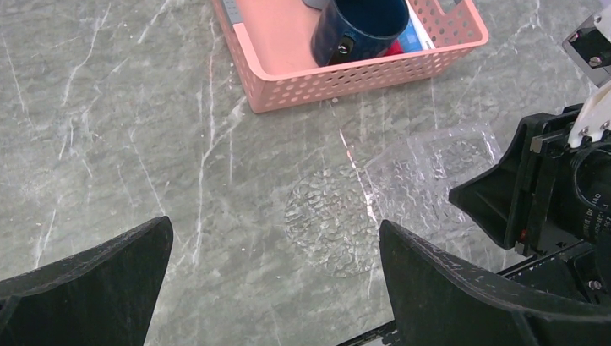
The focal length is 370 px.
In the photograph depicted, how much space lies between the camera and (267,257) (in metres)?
0.362

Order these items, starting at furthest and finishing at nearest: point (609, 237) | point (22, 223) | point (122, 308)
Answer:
point (22, 223) > point (609, 237) > point (122, 308)

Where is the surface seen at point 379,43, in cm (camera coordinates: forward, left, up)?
(39.3, -7.8, 13.6)

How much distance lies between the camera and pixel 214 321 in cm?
32.9

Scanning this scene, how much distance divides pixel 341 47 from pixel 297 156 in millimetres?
126

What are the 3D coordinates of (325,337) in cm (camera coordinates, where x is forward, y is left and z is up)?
(35.5, -2.0, -16.2)

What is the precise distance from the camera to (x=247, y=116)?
0.404 metres

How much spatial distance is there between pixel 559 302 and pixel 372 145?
0.376 metres

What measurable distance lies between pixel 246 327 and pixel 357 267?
0.428 ft

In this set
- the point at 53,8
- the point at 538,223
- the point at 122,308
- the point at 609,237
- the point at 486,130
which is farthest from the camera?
the point at 486,130

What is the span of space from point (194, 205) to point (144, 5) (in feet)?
0.787

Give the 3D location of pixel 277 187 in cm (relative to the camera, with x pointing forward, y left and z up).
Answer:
(38.9, 3.0, -1.5)

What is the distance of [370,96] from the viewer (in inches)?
18.27

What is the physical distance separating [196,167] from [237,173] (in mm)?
43

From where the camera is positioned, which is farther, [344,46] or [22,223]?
[344,46]

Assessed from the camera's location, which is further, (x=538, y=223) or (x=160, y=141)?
(x=160, y=141)

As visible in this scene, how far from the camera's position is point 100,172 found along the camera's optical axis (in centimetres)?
33.9

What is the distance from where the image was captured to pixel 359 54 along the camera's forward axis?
405 mm

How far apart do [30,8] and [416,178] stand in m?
0.463

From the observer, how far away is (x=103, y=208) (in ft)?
1.084

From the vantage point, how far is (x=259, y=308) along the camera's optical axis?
34.5cm

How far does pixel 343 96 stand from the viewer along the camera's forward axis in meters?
0.451
